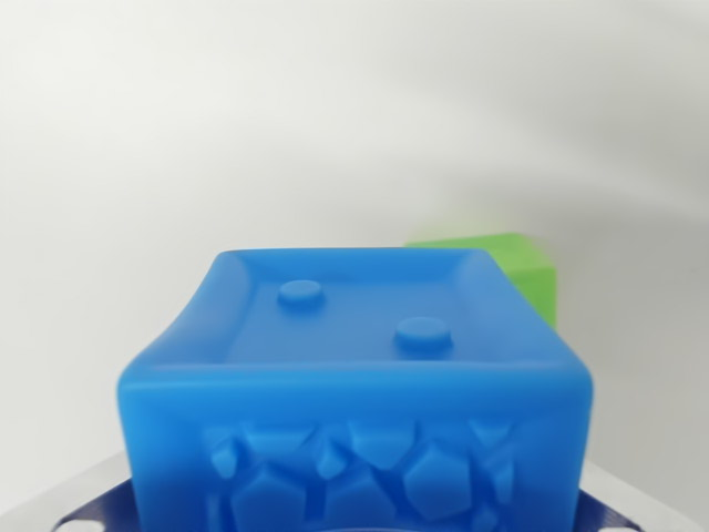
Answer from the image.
What's the depth to the spot at pixel [203, 90], in metres?
0.239
What is the distance between the spot at pixel [315, 82] and the spot at pixel [452, 405], measured point to point, in metres?
0.197
Quick one: depth of the spot at pixel [452, 405], in metres?
0.069
How far from the camera would you say the spot at pixel [99, 101] is, in metres?
0.240
Compare the depth of the spot at pixel [315, 82] and the spot at pixel [491, 415]; which is closer to the camera?
spot at pixel [491, 415]
